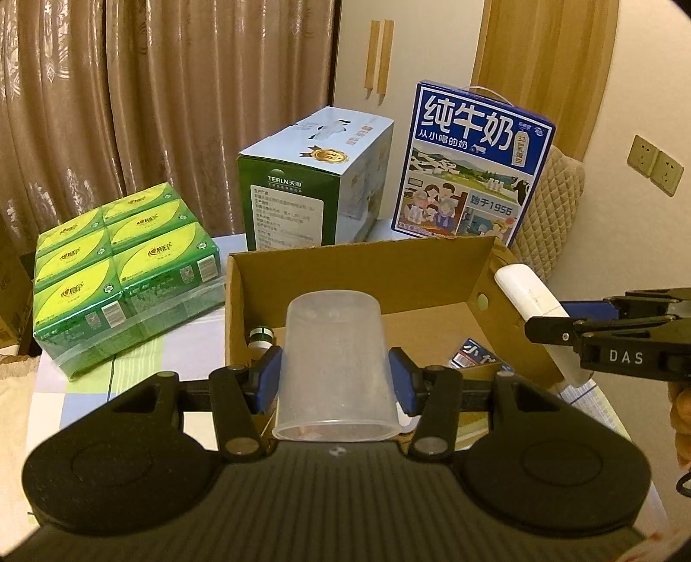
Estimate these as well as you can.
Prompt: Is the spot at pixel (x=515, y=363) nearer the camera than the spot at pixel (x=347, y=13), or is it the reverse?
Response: spot at pixel (x=515, y=363)

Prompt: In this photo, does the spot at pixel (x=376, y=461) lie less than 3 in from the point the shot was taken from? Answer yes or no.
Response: yes

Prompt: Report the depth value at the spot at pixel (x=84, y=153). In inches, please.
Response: 37.4

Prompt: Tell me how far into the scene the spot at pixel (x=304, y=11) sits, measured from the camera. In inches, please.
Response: 36.1

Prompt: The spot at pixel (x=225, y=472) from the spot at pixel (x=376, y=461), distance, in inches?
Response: 1.2

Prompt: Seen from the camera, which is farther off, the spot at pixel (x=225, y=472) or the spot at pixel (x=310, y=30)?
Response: spot at pixel (x=310, y=30)

